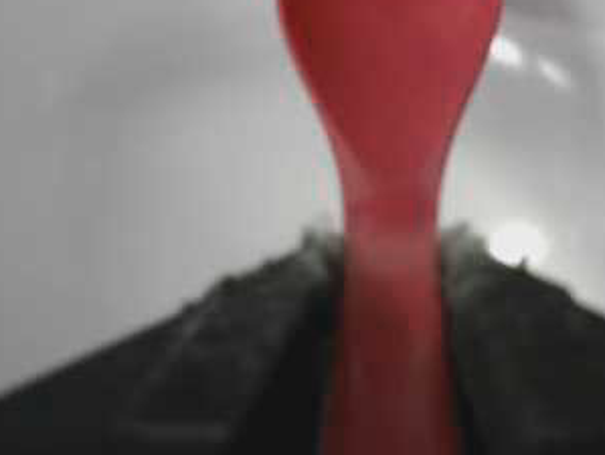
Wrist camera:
please estimate depth for the bowl near (5, 122)
Options: 240 millimetres | 116 millimetres | 167 millimetres
240 millimetres
Give the depth of the spot at (205, 152) relative to the camera.
Options: 265 millimetres | 423 millimetres
265 millimetres
Estimate how far from the lens the spot at (104, 130) is.
Options: 256 millimetres | 136 millimetres
256 millimetres
